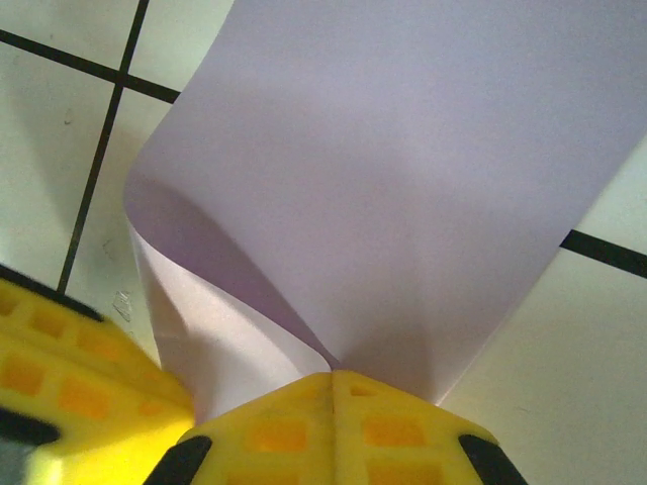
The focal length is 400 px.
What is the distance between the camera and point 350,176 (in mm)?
93

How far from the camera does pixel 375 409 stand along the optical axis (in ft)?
0.23

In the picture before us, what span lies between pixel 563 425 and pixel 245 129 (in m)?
0.10

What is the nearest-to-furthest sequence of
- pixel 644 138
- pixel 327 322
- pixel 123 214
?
pixel 644 138, pixel 327 322, pixel 123 214

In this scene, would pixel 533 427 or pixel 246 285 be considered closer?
pixel 533 427

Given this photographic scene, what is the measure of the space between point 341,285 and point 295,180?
0.03m

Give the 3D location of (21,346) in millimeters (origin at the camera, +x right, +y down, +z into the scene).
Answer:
(-60, 20, 79)

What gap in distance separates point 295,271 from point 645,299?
7.1 cm

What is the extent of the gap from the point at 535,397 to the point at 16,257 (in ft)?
0.54

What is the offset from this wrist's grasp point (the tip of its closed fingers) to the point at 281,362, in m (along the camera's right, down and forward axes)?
(-0.012, -0.006, 0.006)

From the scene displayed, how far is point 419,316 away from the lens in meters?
0.09

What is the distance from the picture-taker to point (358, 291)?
0.303 feet

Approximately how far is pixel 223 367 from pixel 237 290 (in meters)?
0.02

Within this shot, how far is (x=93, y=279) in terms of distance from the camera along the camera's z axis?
0.12 meters

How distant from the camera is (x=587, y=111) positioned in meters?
0.07

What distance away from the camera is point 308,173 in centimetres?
9.7

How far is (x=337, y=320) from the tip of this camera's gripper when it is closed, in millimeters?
17

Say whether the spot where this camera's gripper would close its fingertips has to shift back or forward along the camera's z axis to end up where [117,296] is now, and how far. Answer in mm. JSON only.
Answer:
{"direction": "forward", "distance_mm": 28}

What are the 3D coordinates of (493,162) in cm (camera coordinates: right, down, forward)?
(3.5, -1.7, 8.1)

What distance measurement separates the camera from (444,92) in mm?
85

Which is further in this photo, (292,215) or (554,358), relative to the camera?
(292,215)

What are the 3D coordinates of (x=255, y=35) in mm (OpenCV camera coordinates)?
(-17, -54, 102)

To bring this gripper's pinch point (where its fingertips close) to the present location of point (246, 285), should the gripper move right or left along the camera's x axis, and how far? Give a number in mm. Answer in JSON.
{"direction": "left", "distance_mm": 22}

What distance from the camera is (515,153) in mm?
80

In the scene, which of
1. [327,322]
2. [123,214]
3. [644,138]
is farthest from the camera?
[123,214]

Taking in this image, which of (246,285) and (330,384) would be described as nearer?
(330,384)

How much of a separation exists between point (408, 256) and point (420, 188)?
1.5 centimetres
